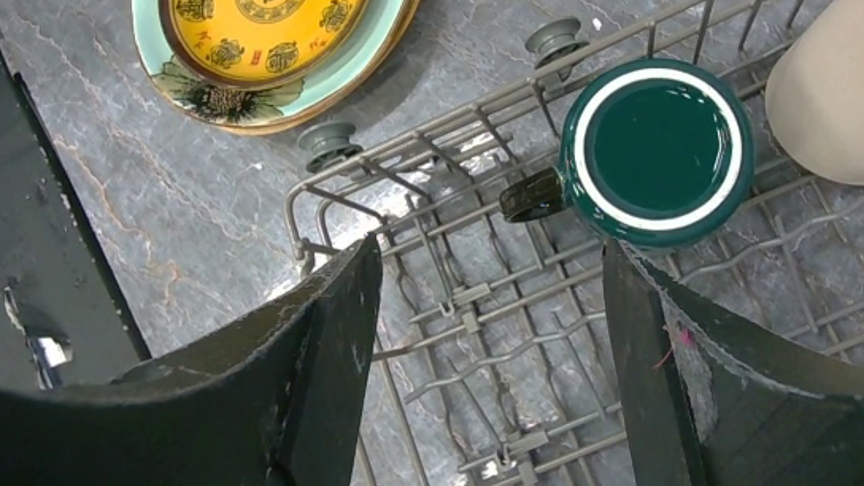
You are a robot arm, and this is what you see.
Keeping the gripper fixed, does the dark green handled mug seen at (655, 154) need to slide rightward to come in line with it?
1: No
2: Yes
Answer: 1
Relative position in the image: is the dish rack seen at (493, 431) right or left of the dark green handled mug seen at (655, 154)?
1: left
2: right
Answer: 1
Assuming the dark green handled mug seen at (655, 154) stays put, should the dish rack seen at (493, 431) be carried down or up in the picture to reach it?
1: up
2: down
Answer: 1
